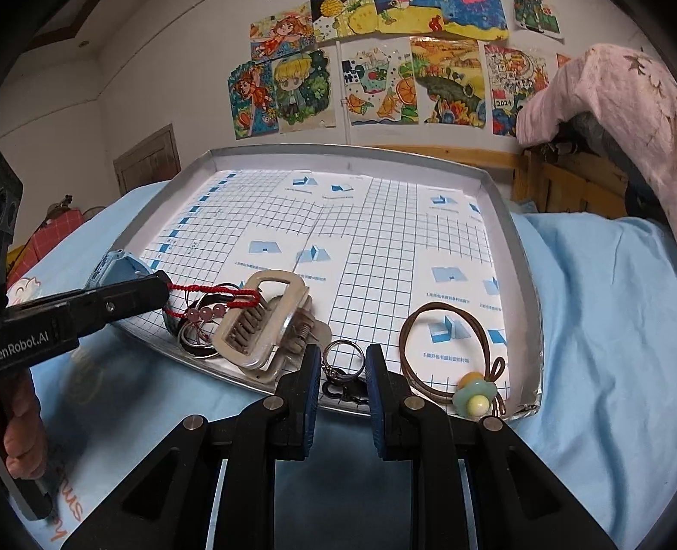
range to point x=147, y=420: 4.5 inches
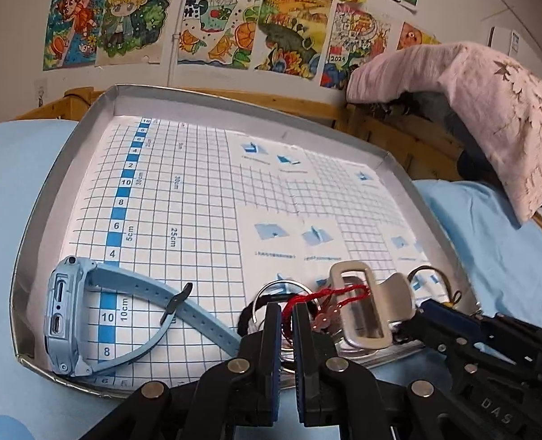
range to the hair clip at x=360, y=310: 6.1 inches
